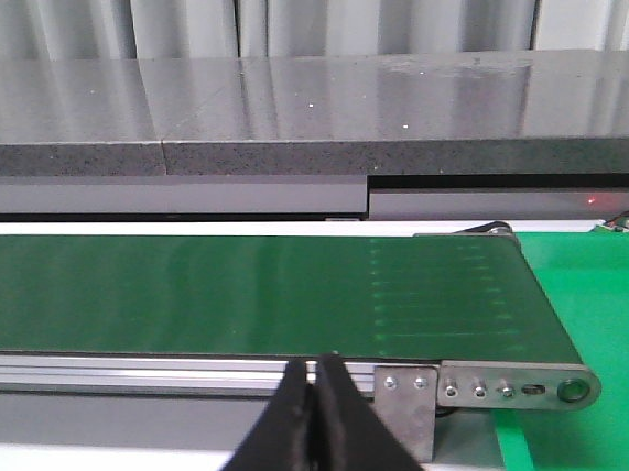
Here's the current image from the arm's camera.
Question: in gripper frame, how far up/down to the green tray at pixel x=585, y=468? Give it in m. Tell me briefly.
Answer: You'd move 0.154 metres down.

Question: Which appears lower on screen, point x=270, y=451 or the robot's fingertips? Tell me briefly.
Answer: In the camera image, point x=270, y=451 appears lower than the robot's fingertips.

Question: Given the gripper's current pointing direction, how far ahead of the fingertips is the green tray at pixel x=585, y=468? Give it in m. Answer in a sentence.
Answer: Counting only the direction the gripper points, the green tray at pixel x=585, y=468 is ahead of the jaw tips by 0.151 metres.

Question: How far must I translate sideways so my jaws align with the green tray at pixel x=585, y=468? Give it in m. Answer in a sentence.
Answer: The sideways correction needed to align the end effector with the green tray at pixel x=585, y=468 is 0.153 metres right.

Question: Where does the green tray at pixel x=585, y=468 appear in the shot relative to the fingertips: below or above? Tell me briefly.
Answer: In the shot, the green tray at pixel x=585, y=468 is below the fingertips.

